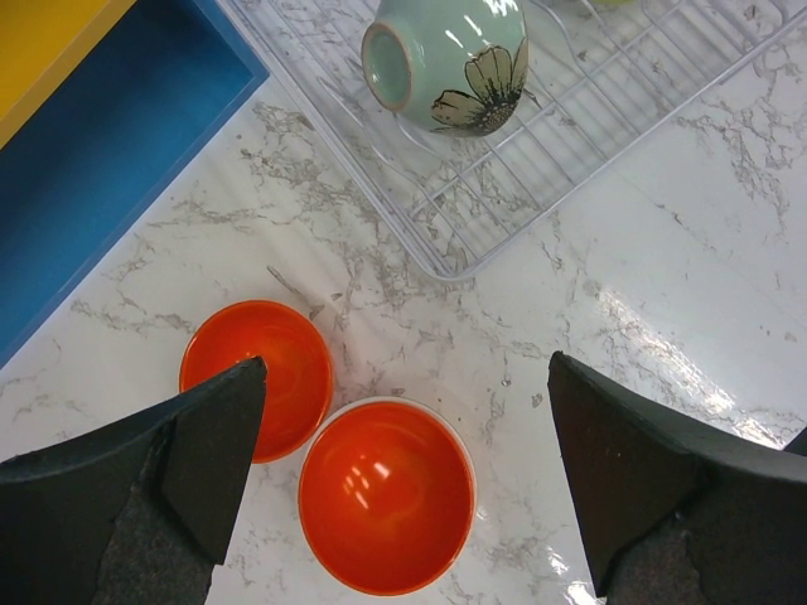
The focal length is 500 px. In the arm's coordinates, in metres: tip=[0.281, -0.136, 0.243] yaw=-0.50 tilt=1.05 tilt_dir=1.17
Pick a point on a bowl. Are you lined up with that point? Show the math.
Bowl: pixel (387, 488)
Spot straight below the gripper: (463, 377)
Error right in the image ≈ -0.050 m
Error up in the image ≈ -0.074 m
Image right, in the arm's axes = (cos(yaw), sin(yaw)) = (cos(-0.50), sin(-0.50)) = (0.878, -0.479)
Image up, in the arm's axes = (-sin(yaw), cos(yaw)) = (0.479, 0.878)
Move = error right · image right + error up · image up = -0.050 · (0.878, -0.479) + (-0.074) · (0.479, 0.878) = (-0.079, -0.041) m
New position = tip + move = (0.281, -0.136) + (-0.079, -0.041) = (0.202, -0.177) m
Length of the move = √((-0.079)² + (-0.041)²) = 0.089 m
Lined up (within 0.02 m)? 0.089 ≥ 0.02, so no
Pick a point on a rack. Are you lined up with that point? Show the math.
Rack: pixel (614, 69)
Spot straight below the gripper: (463, 377)
Error right in the image ≈ 0.125 m
Error up in the image ≈ 0.238 m
Image right, in the arm's axes = (cos(yaw), sin(yaw)) = (cos(-0.50), sin(-0.50)) = (0.878, -0.479)
Image up, in the arm's axes = (-sin(yaw), cos(yaw)) = (0.479, 0.878)
Move = error right · image right + error up · image up = 0.125 · (0.878, -0.479) + 0.238 · (0.479, 0.878) = (0.224, 0.149) m
New position = tip + move = (0.281, -0.136) + (0.224, 0.149) = (0.505, 0.013) m
Length of the move = √(0.224² + 0.149²) = 0.269 m
Lined up (within 0.02 m)? 0.269 ≥ 0.02, so no
